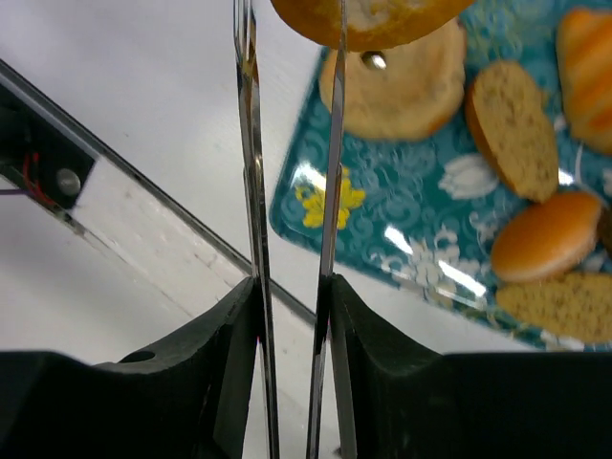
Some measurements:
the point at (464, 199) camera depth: 31 centimetres
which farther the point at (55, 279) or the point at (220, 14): the point at (55, 279)
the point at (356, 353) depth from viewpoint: 8 centimetres
